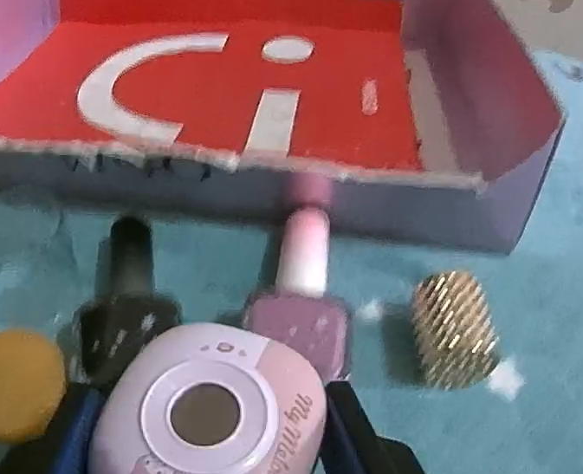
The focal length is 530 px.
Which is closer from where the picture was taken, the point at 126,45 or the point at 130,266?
the point at 130,266

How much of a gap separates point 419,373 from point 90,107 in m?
0.222

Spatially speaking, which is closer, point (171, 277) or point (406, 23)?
point (171, 277)

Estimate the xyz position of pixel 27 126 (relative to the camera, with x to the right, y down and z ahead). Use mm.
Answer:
(-142, -63, 261)

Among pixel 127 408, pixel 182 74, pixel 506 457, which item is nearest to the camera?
pixel 127 408

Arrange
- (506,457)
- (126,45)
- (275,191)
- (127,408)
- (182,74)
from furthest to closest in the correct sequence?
(126,45) > (182,74) > (275,191) > (506,457) > (127,408)

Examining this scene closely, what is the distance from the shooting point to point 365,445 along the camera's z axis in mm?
92

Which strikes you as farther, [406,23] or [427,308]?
[406,23]

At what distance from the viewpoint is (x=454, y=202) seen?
18.8 centimetres

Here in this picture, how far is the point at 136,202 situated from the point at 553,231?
0.188 metres

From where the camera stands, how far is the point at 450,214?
0.195 meters

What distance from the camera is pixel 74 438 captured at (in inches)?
3.50

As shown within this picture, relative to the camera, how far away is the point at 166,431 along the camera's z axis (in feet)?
0.306

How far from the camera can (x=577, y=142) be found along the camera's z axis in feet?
0.961

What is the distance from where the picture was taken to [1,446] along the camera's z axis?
0.447 feet

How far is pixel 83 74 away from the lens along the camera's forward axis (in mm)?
307

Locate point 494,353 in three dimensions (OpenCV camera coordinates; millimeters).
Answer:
(64, 35, 156)

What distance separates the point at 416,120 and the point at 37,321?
0.218 meters

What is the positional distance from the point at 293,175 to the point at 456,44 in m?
0.209

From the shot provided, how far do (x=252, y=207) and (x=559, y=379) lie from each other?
0.134m

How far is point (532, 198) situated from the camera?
193 millimetres

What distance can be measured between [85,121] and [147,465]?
0.222 meters

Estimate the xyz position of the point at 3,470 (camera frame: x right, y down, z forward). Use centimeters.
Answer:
(-4.9, 4.1, 7.5)
